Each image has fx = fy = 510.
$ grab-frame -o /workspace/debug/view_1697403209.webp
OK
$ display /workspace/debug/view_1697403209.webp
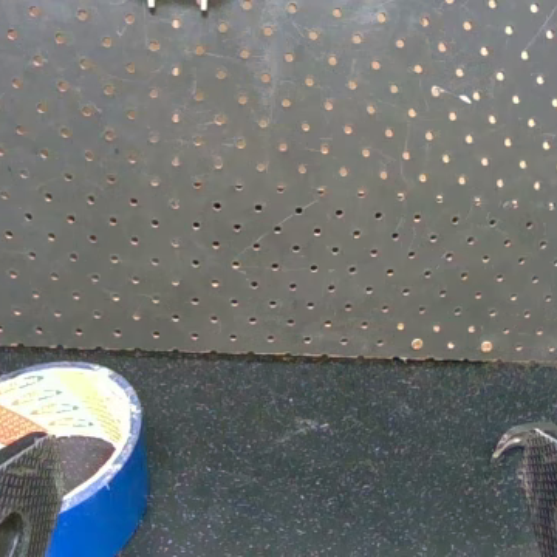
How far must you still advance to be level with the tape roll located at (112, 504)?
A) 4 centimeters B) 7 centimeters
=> B
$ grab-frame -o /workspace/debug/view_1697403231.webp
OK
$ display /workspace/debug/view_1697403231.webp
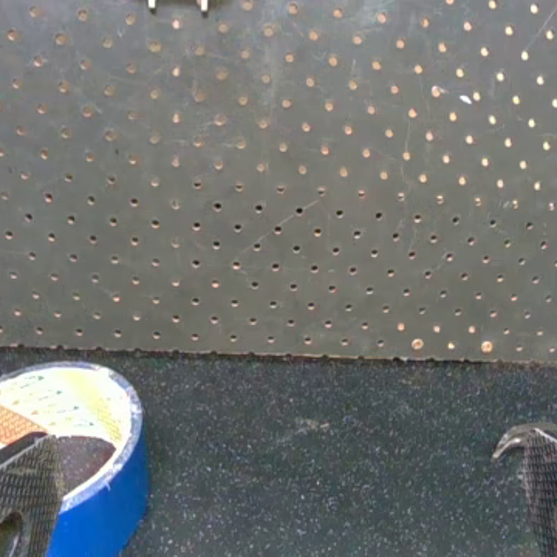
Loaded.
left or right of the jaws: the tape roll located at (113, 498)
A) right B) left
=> B
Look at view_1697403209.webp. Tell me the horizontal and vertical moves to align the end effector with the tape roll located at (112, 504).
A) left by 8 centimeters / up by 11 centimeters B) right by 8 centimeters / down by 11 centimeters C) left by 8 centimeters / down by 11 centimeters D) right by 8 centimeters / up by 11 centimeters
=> C
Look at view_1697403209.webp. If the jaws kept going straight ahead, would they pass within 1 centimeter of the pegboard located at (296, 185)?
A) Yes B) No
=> B
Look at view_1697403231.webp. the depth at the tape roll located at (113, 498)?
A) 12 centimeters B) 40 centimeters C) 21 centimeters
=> C
